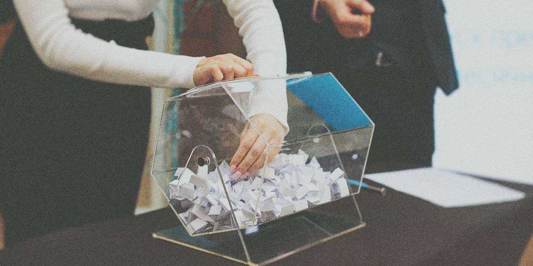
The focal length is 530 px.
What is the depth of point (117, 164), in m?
0.985
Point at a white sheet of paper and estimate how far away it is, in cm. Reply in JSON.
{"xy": [446, 187], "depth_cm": 103.0}
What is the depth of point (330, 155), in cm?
78.4
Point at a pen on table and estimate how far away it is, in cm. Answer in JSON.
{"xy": [368, 186], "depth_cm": 98.4}
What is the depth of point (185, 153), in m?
0.745
